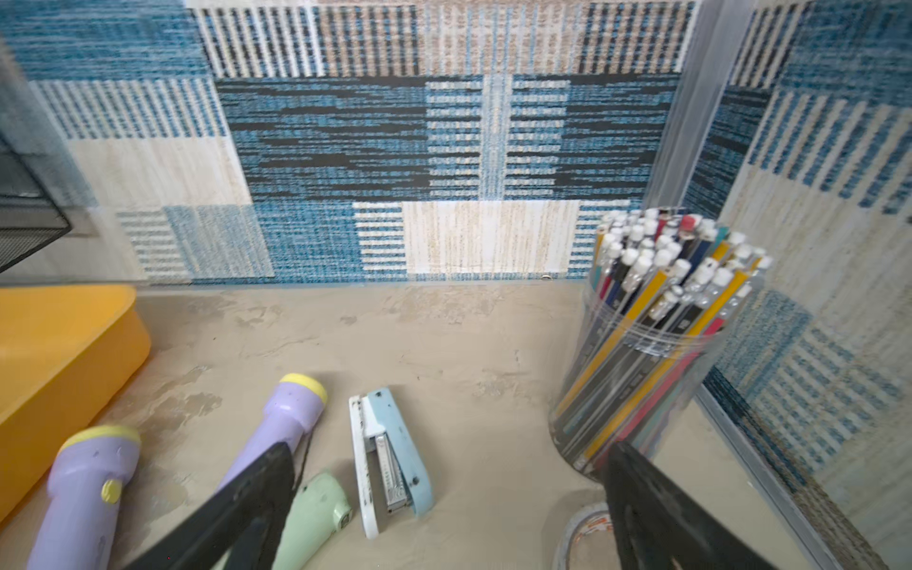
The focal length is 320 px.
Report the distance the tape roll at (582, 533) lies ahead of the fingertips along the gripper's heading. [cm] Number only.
6.5
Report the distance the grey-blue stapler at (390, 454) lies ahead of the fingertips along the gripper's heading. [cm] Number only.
10.7
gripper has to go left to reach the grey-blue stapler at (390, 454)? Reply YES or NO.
YES
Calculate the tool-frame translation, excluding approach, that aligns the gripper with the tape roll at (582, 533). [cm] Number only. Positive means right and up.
[9.1, -15.9]
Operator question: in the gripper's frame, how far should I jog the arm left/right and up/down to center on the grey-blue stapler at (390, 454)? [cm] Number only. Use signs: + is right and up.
[-4.9, -13.8]
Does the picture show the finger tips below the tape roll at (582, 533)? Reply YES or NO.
NO
